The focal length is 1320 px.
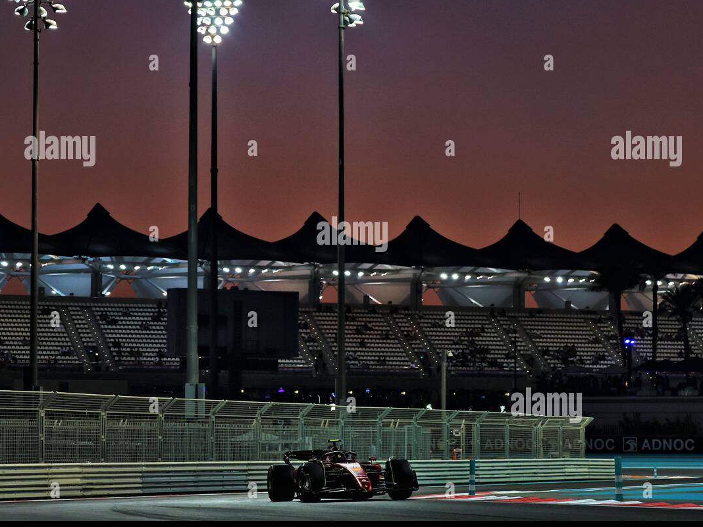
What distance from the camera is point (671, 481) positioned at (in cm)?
3458

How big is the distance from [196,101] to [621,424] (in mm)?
41034

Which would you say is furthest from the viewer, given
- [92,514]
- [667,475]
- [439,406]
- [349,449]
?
[439,406]

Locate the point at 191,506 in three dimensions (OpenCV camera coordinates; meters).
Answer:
(-2.61, 3.98, 21.61)

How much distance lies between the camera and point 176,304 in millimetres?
40189

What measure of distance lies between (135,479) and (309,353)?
5284 centimetres

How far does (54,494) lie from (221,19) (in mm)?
18673

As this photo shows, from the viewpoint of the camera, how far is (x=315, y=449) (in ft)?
90.9

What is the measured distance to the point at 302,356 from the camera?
256 ft

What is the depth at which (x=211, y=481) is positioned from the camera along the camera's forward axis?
2692cm

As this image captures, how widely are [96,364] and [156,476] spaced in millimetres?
46938

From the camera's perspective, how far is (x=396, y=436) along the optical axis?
31323 millimetres

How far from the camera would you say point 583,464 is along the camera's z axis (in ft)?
120

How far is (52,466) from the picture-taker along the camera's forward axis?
2392 centimetres

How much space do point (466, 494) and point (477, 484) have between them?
17.0 feet

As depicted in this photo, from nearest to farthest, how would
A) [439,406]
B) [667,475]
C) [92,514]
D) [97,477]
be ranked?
[92,514] < [97,477] < [667,475] < [439,406]

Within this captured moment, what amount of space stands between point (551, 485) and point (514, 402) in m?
30.8

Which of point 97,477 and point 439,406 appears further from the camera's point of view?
point 439,406

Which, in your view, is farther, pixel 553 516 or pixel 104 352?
pixel 104 352

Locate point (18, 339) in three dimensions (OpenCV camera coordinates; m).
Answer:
(-18.85, 4.32, 74.63)

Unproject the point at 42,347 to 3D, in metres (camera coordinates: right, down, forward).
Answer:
(-17.28, 4.71, 73.82)

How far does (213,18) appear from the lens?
126 ft
